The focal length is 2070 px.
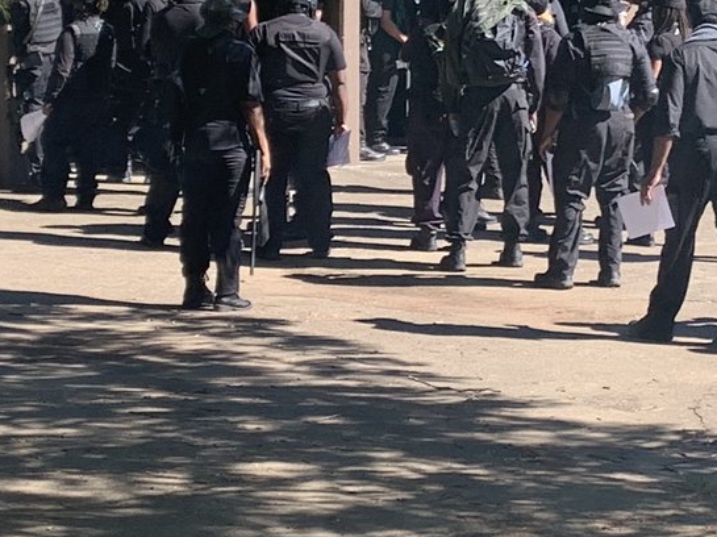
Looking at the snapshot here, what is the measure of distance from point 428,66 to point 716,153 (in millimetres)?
3401

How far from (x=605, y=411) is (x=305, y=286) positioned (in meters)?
3.75

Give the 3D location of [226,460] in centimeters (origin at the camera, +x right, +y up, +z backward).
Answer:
(-55, -80, -869)

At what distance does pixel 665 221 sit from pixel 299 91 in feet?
8.71

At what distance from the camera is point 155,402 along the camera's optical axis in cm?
972

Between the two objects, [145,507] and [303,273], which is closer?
[145,507]

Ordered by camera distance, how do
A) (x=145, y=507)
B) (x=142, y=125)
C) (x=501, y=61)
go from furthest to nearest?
(x=142, y=125) > (x=501, y=61) > (x=145, y=507)

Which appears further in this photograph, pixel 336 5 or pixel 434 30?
pixel 336 5

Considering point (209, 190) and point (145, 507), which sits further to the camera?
point (209, 190)

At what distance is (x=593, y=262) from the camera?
46.4 ft

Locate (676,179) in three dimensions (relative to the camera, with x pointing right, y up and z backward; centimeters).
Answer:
(171, 48, -1106)

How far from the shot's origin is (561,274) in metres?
12.8

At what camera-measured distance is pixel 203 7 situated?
39.8ft

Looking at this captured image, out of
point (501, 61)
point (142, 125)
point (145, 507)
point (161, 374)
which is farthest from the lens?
point (142, 125)

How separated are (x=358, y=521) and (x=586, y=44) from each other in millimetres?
5297

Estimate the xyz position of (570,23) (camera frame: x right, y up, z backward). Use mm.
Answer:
(2069, 2396, -20096)

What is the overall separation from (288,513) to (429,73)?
648cm

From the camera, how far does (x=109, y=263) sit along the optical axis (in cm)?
1364

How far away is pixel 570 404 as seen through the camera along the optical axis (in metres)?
9.80

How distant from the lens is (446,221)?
1361cm

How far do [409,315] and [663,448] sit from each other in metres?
3.26

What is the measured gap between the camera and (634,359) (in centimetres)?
1076

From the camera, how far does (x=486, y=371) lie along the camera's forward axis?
10.5 m
